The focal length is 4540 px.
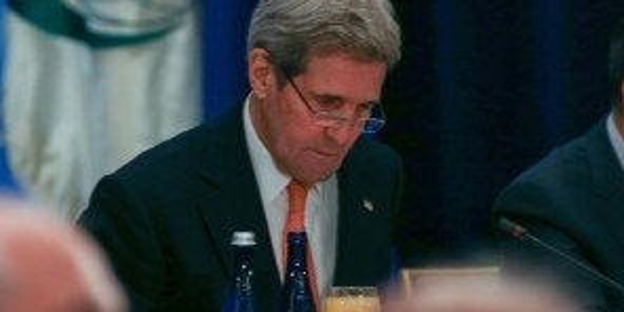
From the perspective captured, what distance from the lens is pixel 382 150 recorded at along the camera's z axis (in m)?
10.5

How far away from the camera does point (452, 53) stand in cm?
1250

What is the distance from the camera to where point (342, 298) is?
8.23m

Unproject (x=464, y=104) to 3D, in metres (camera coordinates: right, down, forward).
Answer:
(0.42, -0.14, 12.49)

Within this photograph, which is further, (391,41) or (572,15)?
(572,15)

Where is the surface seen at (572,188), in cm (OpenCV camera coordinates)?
(59, 7, 1039)

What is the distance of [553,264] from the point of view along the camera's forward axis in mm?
9854

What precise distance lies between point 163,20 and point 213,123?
238cm

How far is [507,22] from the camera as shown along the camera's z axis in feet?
41.4

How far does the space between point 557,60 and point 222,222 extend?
3.21 metres

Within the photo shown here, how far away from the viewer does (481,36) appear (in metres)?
12.6

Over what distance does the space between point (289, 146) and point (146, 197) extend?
34cm

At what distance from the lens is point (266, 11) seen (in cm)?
972

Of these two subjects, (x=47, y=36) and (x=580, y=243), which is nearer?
(x=580, y=243)

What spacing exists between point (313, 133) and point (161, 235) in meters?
0.40

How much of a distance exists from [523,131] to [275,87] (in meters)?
2.99

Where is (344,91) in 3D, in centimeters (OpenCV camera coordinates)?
(7, -13, 953)

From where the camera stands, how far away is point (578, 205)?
1028cm

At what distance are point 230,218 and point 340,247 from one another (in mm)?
399

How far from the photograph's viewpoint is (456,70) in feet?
41.0

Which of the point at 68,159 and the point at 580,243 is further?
the point at 68,159
